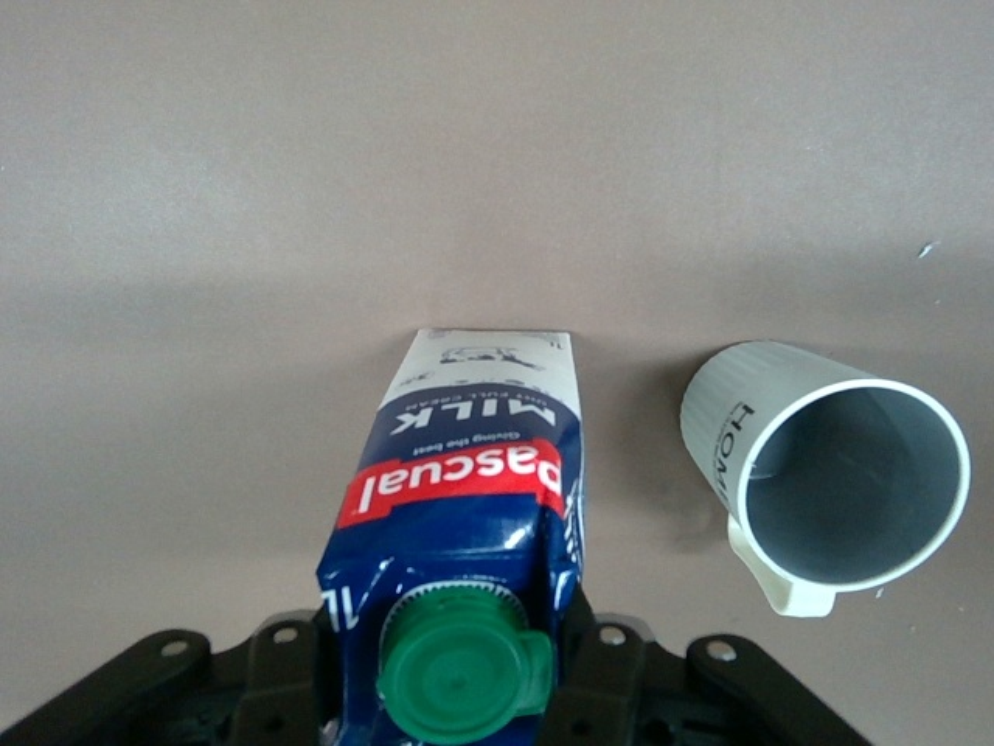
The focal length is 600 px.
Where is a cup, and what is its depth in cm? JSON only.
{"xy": [836, 467], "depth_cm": 28.2}
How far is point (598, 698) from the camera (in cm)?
9.1
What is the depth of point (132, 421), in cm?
32.0
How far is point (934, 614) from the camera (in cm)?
33.1
